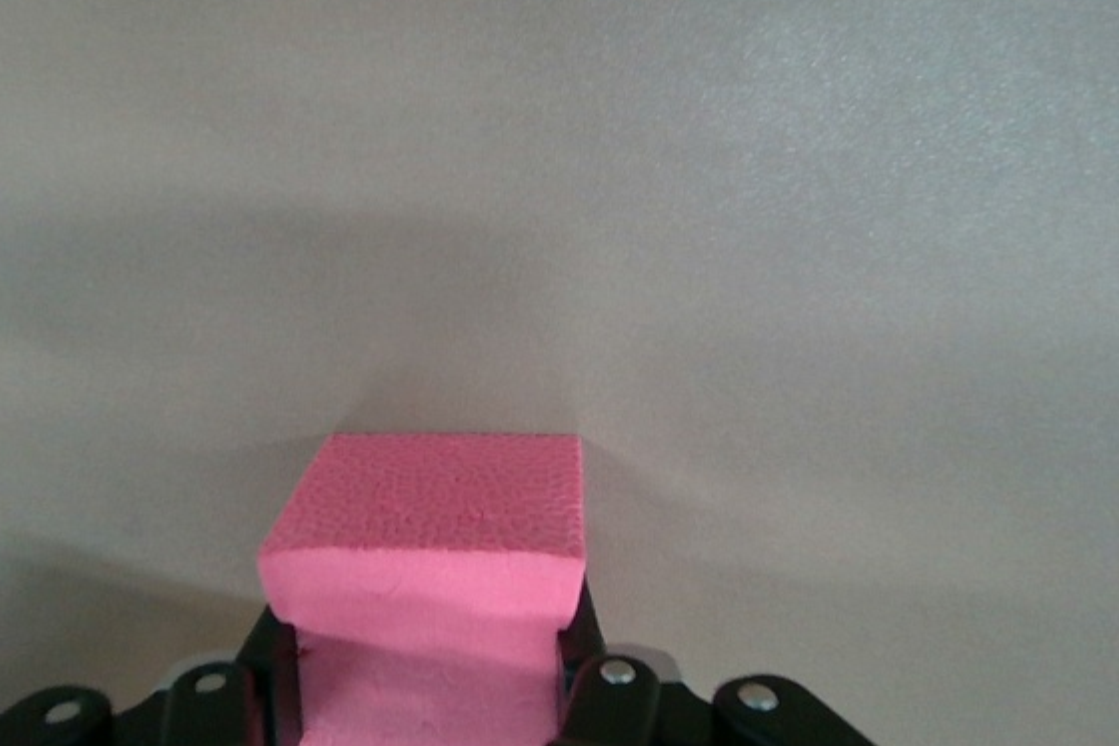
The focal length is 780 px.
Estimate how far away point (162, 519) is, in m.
0.19
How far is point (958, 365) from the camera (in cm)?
17.2
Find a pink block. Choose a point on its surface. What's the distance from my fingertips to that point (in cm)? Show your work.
Where the fingertips would meet: at (433, 606), depth ≈ 16.4 cm
Pink block: at (424, 557), depth ≈ 12.2 cm
Ahead = object depth - fingertip depth = 12.2 - 16.4 = -4.2 cm
Right of the fingertips ≈ 0.1 cm
Down from the fingertips ≈ -2.3 cm
Total distance = √(ahead² + right² + down²) = √((-4.2)² + 0.1² + (-2.3)²) = 4.8 cm
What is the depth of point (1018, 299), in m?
0.17
